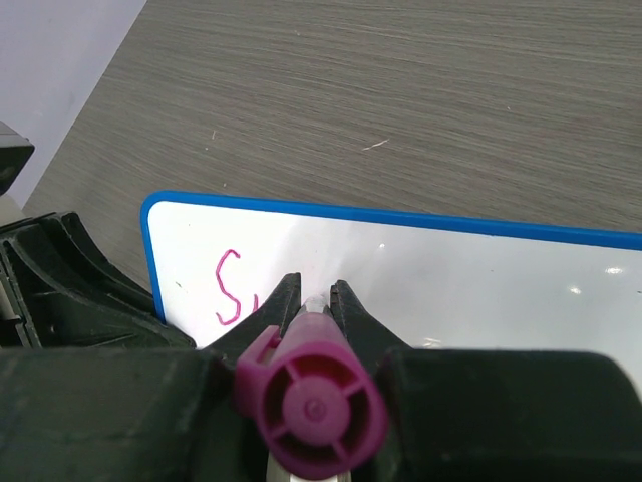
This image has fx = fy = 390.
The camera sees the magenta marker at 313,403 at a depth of 5cm.
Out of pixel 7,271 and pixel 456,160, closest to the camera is pixel 7,271.
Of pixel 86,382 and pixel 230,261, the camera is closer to pixel 86,382.
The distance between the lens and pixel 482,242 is 16cm.
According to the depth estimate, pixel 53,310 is 22cm from the camera.
